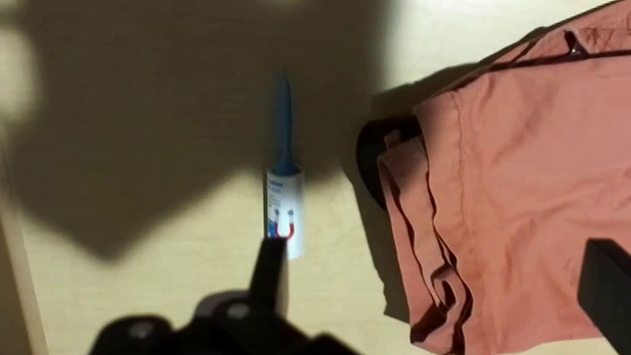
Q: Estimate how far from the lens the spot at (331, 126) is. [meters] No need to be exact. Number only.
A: 0.46
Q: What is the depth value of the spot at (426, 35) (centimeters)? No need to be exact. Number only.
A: 43
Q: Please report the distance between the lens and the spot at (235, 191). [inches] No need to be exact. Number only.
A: 19
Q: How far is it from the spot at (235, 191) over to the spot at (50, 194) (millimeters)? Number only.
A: 163
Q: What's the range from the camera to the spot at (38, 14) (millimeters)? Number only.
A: 428
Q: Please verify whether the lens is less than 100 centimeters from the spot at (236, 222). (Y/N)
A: Y
